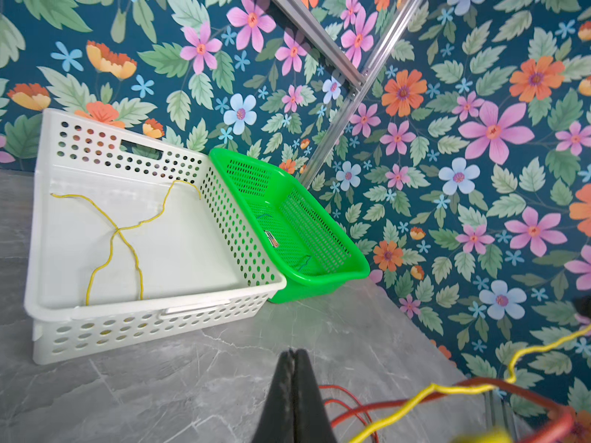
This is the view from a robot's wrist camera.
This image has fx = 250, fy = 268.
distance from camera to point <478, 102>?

I'd estimate 61.8 cm.

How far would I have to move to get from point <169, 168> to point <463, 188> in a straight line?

Looks like 70.3 cm.

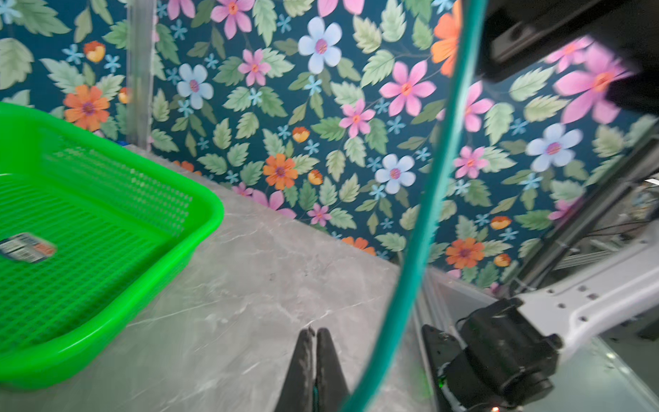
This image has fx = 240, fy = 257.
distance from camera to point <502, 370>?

I'd estimate 25.9 cm.

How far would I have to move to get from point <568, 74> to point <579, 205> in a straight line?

Looks like 25.4 cm.

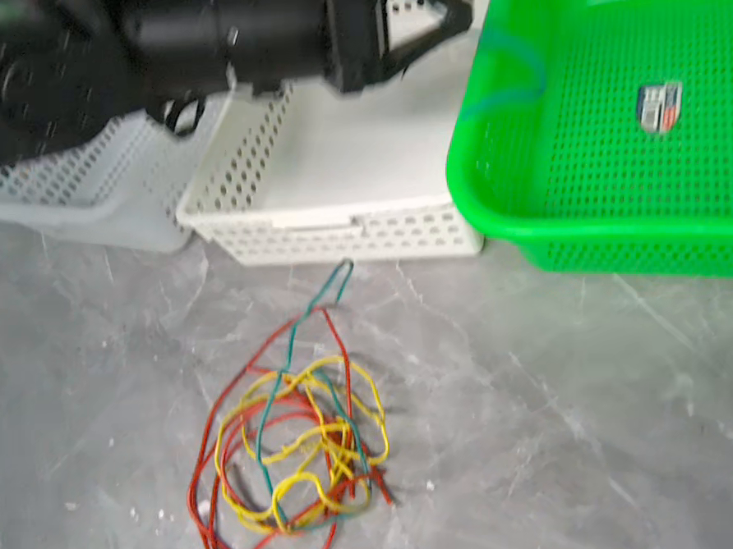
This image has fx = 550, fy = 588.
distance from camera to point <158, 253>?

I'd estimate 58.3 cm.

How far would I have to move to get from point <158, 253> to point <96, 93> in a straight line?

Looks like 32.6 cm.

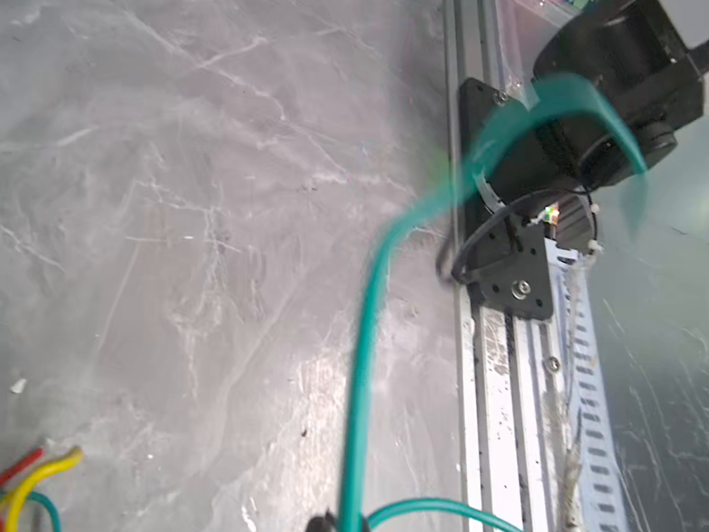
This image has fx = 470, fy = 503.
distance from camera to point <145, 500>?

I'd estimate 20.2 cm.

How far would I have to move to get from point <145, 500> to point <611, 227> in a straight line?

Looks like 43.2 cm.

